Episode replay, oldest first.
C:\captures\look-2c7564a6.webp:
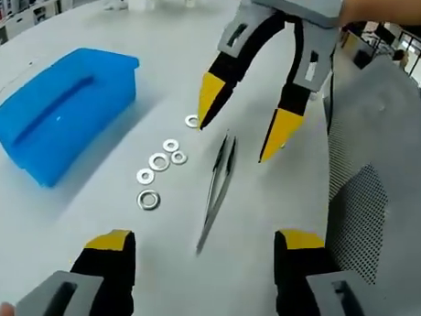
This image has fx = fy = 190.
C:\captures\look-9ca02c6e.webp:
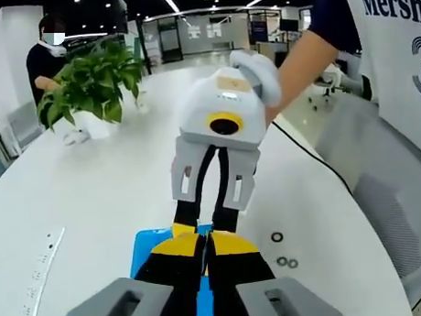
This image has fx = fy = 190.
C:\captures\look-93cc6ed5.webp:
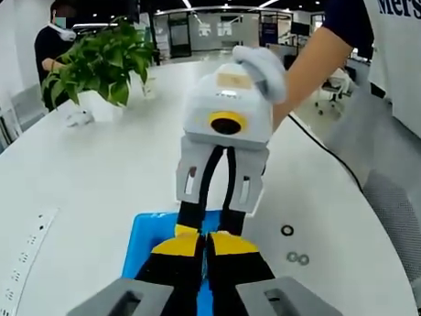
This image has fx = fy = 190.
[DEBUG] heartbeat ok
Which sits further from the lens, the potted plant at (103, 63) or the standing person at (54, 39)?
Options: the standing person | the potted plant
the standing person
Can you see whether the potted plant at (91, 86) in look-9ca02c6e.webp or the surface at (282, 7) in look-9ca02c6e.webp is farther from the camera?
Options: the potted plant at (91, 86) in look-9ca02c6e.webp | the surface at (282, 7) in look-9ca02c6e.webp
the surface at (282, 7) in look-9ca02c6e.webp
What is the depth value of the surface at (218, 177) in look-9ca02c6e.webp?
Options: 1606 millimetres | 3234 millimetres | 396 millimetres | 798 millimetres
396 millimetres
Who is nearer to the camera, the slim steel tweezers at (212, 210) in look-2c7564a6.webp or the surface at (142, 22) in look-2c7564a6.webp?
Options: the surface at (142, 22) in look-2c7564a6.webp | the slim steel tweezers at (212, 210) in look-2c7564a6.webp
the slim steel tweezers at (212, 210) in look-2c7564a6.webp
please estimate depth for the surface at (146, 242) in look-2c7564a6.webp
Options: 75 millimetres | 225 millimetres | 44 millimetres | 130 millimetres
130 millimetres
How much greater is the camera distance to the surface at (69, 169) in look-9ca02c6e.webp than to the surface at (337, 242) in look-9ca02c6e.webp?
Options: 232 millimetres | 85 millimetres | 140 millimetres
232 millimetres
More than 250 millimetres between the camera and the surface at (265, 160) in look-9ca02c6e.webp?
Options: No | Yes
Yes
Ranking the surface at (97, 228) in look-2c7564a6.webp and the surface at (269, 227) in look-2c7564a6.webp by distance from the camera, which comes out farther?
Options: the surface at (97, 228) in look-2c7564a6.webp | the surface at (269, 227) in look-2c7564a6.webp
the surface at (269, 227) in look-2c7564a6.webp
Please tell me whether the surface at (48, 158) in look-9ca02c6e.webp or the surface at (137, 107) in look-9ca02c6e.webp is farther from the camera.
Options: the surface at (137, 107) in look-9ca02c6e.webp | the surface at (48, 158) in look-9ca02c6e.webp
the surface at (137, 107) in look-9ca02c6e.webp
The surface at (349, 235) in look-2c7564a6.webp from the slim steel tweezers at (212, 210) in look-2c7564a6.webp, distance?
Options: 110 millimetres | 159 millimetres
159 millimetres
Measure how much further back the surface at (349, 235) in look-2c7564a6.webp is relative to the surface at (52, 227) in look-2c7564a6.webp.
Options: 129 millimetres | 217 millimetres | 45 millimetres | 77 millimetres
45 millimetres
